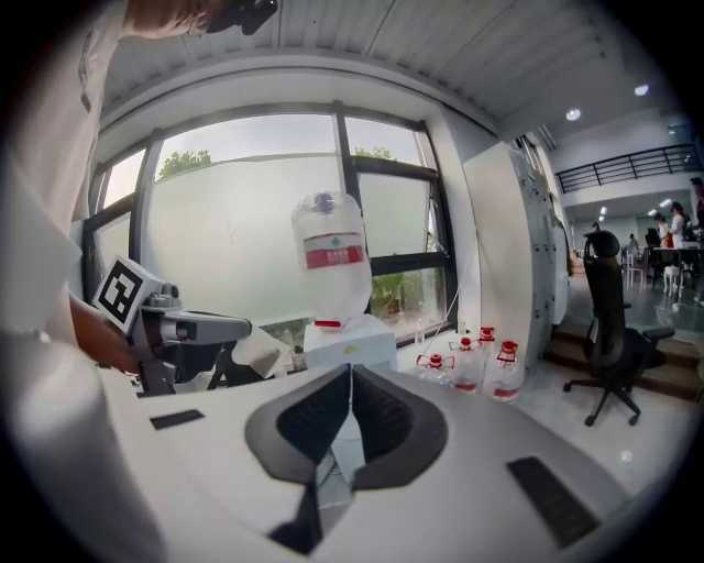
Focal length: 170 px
The distance from the camera to the spot at pixel column 436, row 146 is 1.269 m.
The distance from the camera to the spot at pixel column 454, row 247 is 1.353 m.
The distance from the camera to the spot at pixel column 281, row 180 is 1.031 m.
The distance from the camera to the spot at pixel column 475, row 224 is 1.116 m.
